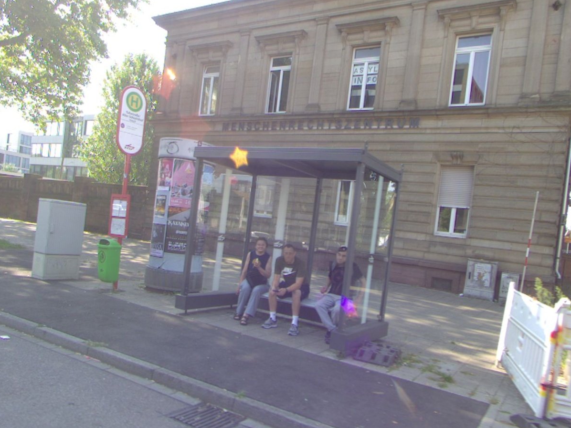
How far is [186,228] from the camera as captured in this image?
8.71 m

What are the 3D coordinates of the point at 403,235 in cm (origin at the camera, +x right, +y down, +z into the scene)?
(370, 68, 1494)

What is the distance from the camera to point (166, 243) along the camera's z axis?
8638mm

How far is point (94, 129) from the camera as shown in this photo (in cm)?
4058

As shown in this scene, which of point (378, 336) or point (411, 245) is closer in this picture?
point (378, 336)

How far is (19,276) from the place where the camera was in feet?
28.6

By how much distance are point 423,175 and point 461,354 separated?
8939 millimetres

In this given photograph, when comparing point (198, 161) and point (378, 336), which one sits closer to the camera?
point (378, 336)

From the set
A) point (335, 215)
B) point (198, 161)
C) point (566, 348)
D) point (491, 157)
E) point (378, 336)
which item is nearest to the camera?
point (566, 348)

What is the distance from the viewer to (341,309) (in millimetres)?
6349

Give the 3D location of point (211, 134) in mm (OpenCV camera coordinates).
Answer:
(-3042, -3131, 19502)

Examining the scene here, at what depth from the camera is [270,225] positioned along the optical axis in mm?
17573

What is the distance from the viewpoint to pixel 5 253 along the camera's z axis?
1189 centimetres

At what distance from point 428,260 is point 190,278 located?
9.52m

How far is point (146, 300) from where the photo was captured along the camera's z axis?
7827mm

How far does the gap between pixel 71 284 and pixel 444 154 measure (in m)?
11.1

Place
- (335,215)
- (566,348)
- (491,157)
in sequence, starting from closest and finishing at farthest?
1. (566,348)
2. (491,157)
3. (335,215)

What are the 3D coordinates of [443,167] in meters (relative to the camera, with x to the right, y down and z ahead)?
(4.90, -1.38, 14.89)

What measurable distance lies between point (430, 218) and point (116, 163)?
2943 centimetres

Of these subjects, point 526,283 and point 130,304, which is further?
point 526,283

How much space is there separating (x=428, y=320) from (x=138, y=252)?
1033cm

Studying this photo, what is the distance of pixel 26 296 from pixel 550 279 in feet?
40.9

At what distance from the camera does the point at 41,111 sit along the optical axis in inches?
1003
